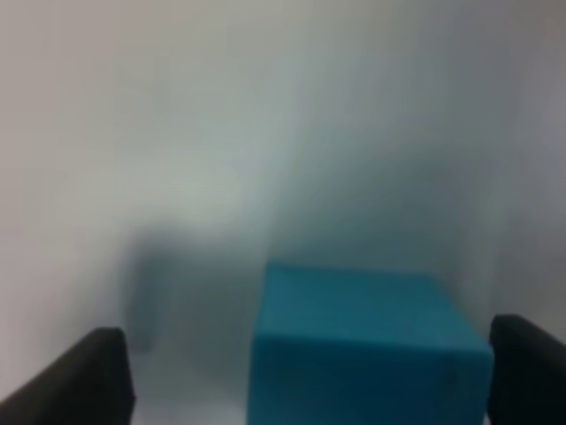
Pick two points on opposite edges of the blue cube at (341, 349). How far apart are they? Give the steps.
Actual size ≈ 3.6 cm
Edges: (253, 343), (491, 360)
Size in pixels = √((491 − 253)² + (360 − 343)²) = 239 px
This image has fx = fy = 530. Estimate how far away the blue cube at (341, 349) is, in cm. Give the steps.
Depth = focal length × actual size ÷ size in pixels = 530 × 3.6 ÷ 239 = 8.0 cm
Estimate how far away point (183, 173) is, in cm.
12.2
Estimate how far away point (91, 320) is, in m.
0.13
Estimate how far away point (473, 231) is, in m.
0.12
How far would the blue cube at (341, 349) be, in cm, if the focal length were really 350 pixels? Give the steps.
Depth = focal length × actual size ÷ size in pixels = 350 × 3.6 ÷ 239 = 5.3 cm
